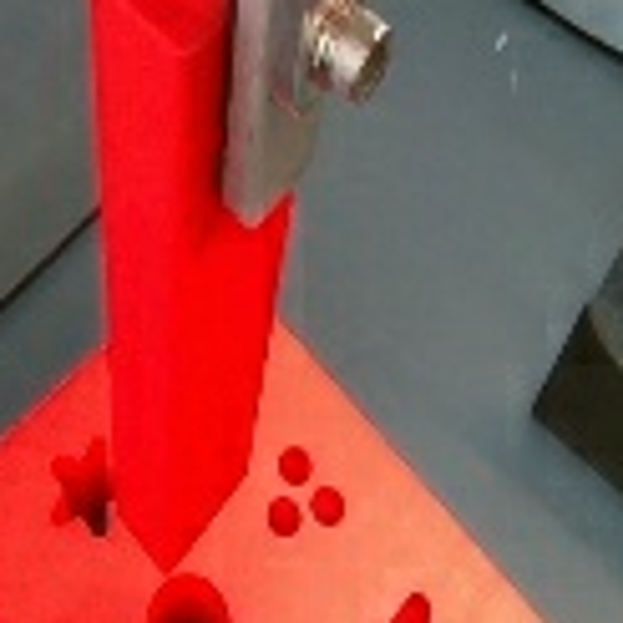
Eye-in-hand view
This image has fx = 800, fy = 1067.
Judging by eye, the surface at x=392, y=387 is 45.3 centimetres from the camera.
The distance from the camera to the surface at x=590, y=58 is 59.5 centimetres.
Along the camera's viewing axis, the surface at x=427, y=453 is 43.8 centimetres out.
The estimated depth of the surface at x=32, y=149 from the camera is 44.1 centimetres.
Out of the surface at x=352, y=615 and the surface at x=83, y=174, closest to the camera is the surface at x=352, y=615.
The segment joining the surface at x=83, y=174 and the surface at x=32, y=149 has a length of 3.5 centimetres.
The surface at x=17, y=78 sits 43.0 centimetres from the camera.
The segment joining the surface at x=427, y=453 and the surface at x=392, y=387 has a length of 3.4 centimetres.
